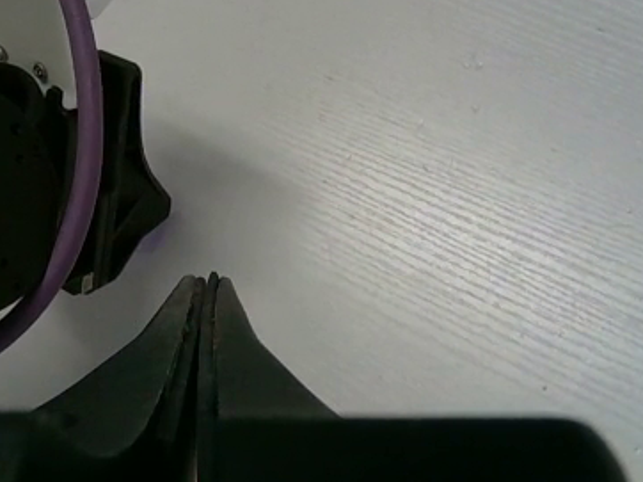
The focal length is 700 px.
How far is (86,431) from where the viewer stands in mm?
67

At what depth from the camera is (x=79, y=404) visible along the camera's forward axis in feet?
0.255

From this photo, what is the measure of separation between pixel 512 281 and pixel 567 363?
41 mm

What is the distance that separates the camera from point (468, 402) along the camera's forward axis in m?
0.317

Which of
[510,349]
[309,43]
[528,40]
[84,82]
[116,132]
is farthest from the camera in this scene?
[309,43]

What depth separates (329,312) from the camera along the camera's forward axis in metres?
0.338

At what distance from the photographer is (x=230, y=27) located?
389 mm

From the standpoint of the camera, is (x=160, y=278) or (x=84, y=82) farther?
(x=160, y=278)

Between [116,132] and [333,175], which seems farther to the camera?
[333,175]

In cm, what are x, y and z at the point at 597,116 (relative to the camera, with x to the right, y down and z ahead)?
(12.6, -5.8, 33.5)

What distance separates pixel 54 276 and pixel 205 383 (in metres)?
0.102

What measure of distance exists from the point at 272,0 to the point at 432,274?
0.586 ft

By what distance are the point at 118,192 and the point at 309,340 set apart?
0.120 m

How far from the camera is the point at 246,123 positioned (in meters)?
0.372

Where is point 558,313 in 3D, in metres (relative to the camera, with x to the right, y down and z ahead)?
(0.102, 0.031, 0.318)

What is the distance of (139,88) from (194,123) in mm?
121

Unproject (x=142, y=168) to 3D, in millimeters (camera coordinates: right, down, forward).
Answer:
(-80, -33, 304)

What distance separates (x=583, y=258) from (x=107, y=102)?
21.5cm

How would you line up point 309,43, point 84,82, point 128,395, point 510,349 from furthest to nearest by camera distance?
point 309,43 > point 510,349 > point 84,82 > point 128,395

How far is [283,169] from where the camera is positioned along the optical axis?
36.1 cm

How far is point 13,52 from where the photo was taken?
0.759 feet

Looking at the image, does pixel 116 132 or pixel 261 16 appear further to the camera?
pixel 261 16

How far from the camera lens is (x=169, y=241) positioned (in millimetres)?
365
